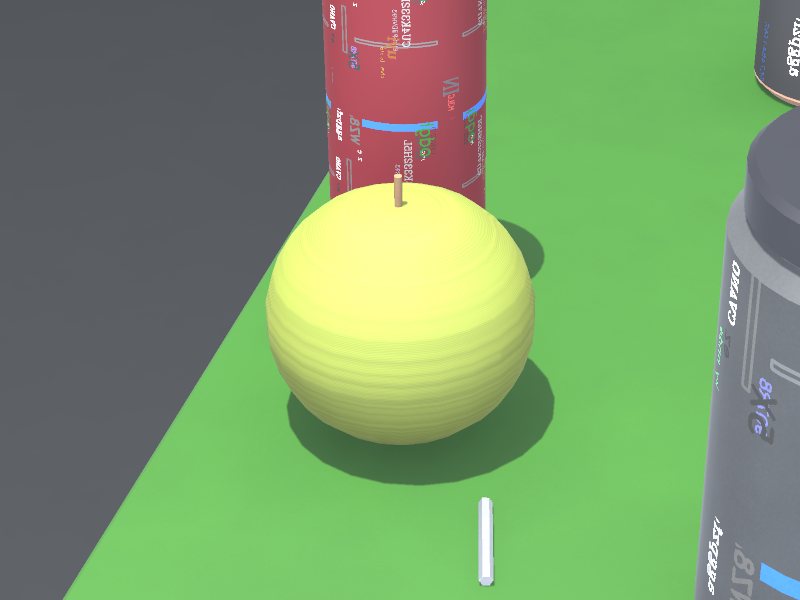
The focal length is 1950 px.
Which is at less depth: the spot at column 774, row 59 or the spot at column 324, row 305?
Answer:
the spot at column 324, row 305
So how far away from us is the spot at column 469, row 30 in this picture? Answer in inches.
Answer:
24.3 inches
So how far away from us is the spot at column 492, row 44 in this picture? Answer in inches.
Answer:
33.8 inches
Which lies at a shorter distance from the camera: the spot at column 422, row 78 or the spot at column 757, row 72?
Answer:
the spot at column 422, row 78
